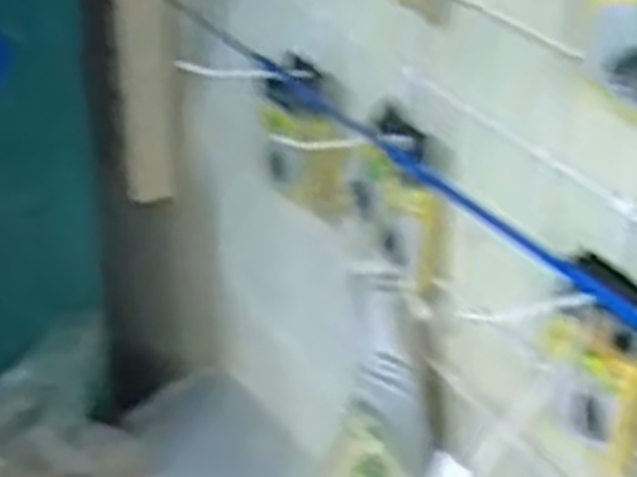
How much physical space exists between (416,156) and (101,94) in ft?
1.324

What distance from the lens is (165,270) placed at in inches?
41.58

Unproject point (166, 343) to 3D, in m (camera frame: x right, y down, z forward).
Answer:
(-0.134, 0.093, 1.083)

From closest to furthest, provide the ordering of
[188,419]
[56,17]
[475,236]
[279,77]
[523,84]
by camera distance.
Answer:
[523,84] → [475,236] → [279,77] → [56,17] → [188,419]

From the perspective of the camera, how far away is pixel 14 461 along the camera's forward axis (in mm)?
987

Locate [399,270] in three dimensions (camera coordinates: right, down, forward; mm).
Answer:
(46, 18, 710)

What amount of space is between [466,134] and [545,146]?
7.0 centimetres

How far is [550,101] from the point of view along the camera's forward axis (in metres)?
0.590

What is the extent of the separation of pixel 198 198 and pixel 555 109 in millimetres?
480

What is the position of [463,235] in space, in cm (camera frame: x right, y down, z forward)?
(7.9, -0.2, 68.1)

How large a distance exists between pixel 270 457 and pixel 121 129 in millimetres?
294

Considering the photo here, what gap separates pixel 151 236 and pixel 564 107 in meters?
0.537

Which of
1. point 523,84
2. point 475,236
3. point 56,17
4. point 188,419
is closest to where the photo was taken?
point 523,84

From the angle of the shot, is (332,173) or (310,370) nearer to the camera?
(332,173)

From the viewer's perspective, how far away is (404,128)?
26.61 inches

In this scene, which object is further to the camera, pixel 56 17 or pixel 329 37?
pixel 56 17

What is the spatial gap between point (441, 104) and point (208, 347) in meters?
0.455

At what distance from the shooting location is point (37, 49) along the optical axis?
0.936m

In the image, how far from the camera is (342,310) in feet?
3.083

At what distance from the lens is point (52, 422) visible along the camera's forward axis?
100.2 centimetres

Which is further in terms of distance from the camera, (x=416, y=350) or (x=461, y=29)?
(x=416, y=350)

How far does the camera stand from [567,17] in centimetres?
55.1

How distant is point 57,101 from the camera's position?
0.976 m
